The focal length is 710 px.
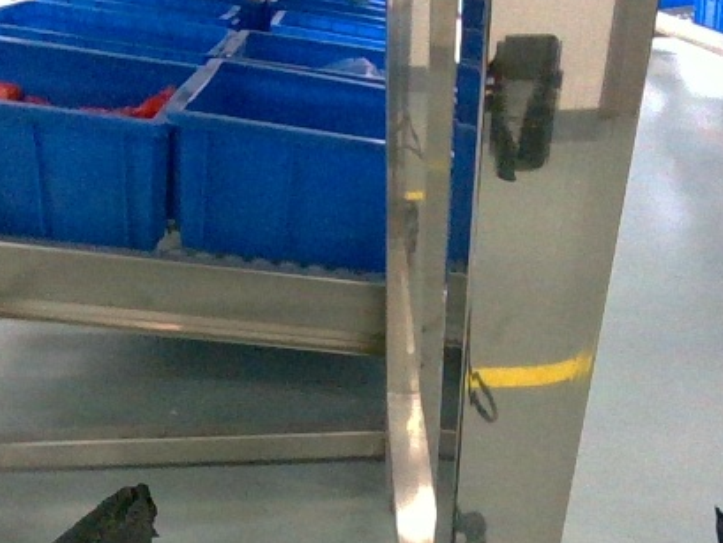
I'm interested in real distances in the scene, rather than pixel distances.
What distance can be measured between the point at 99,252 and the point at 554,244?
0.757 m

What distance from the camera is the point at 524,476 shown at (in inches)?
8.60

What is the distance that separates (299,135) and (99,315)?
0.333 metres

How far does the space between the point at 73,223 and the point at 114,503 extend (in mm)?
854

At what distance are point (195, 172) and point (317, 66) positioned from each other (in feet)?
2.308

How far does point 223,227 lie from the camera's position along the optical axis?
899 millimetres

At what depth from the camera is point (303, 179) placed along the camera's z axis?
877 millimetres

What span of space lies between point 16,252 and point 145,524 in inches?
32.69

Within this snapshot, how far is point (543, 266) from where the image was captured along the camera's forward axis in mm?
187

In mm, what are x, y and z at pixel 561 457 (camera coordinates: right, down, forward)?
(62, 58, 216)

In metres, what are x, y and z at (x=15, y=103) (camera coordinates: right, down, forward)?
(-0.387, -0.186, 0.813)

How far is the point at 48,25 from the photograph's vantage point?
1471 mm

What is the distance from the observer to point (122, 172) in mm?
853

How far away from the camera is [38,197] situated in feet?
2.824

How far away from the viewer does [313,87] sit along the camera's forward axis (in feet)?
3.727

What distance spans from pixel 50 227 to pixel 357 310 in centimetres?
39.1

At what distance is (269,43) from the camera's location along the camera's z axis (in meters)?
1.460

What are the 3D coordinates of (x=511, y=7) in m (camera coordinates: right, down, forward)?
(0.032, -0.056, 0.157)
